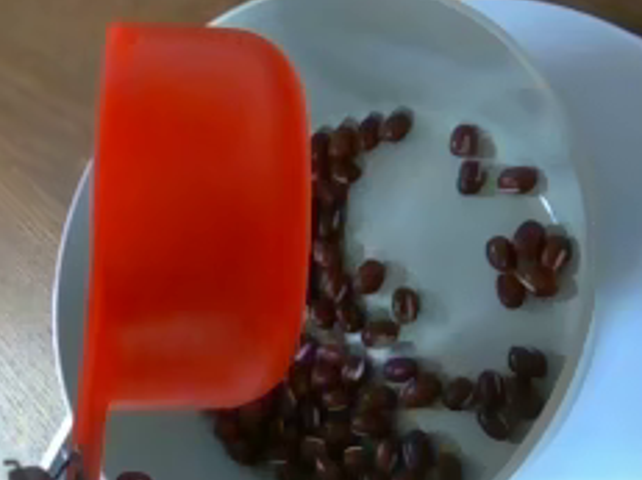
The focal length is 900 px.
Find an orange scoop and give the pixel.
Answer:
(195, 217)

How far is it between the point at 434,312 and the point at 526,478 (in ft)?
0.125

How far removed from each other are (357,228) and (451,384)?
4.4 cm

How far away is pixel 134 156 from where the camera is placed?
10.5 cm

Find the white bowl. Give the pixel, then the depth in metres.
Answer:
(415, 56), 0.201 metres

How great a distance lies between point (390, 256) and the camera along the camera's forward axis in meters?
0.220

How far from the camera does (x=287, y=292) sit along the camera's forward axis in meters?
0.111

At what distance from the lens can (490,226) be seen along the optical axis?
208 mm

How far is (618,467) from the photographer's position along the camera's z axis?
19.0cm

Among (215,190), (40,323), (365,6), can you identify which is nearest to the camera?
(215,190)

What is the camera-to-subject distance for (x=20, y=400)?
12.84 inches

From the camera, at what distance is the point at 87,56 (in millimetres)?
354

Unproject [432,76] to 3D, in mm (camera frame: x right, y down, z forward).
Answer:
(23, -36, 205)

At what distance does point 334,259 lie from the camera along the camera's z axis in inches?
8.90

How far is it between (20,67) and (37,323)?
11.8cm

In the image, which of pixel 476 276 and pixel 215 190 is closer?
pixel 215 190

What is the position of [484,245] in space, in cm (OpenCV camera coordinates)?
(3.3, 0.1, 20.7)

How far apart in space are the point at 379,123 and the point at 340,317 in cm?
4.7

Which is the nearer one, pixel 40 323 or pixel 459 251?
pixel 459 251
